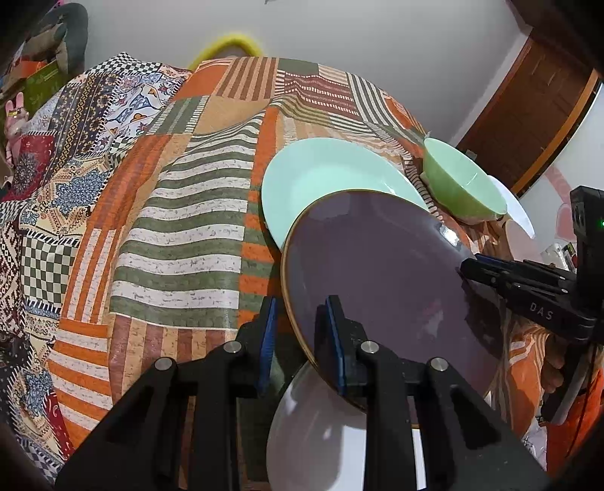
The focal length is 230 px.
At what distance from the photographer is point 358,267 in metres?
0.155

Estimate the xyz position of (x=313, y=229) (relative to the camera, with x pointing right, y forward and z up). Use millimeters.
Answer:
(7, 153, 10)

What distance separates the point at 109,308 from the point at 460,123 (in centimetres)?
255.3

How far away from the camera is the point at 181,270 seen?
14.4 centimetres

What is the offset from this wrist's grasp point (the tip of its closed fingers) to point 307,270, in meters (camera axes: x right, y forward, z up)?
(0.003, 0.005, 0.019)

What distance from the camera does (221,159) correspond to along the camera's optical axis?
197 mm

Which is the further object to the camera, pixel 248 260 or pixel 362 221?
pixel 362 221

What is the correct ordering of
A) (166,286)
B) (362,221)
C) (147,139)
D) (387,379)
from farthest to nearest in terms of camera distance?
(147,139), (362,221), (166,286), (387,379)

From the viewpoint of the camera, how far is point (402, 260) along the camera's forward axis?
0.568 ft

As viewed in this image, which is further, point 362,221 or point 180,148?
point 180,148

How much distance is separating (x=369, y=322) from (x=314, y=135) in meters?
0.226

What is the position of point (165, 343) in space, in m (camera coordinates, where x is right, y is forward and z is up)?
(-0.088, 0.119, -0.063)

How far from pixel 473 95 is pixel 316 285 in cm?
238.3

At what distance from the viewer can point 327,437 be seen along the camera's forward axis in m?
0.105

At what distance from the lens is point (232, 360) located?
71 millimetres

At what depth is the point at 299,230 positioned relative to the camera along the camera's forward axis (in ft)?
0.484

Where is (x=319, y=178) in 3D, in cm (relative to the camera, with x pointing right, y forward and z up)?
(1.5, 21.5, 6.2)

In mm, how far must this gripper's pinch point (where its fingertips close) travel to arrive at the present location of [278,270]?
36

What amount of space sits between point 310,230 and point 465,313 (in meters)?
0.148

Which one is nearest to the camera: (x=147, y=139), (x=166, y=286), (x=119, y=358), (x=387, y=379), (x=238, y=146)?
(x=387, y=379)

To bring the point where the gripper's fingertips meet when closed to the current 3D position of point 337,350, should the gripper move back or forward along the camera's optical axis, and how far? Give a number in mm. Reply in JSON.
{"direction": "back", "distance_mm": 50}

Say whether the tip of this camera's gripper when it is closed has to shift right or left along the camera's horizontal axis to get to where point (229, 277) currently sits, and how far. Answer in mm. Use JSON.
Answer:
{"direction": "left", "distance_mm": 47}

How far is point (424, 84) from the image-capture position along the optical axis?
1.256 metres

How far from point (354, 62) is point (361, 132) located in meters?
1.194

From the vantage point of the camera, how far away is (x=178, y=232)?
0.160 meters

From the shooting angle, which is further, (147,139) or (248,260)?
(147,139)

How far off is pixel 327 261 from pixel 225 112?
331mm
